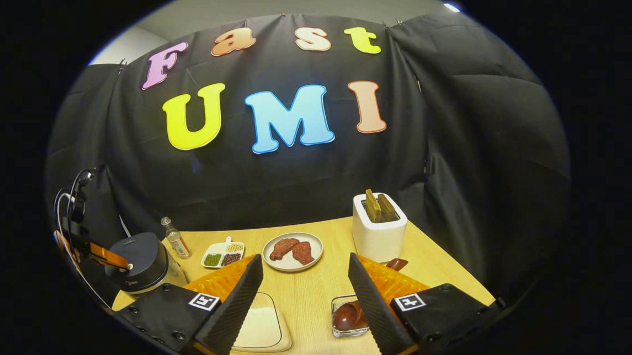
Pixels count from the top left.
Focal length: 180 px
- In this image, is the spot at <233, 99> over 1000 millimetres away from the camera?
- no
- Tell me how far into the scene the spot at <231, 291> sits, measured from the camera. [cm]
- 7.0 centimetres
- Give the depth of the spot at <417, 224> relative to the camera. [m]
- 0.822 metres
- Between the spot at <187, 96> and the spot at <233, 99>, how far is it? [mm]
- 233 millimetres
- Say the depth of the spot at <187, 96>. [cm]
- 54.6 centimetres
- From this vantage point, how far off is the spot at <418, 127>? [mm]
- 788 millimetres
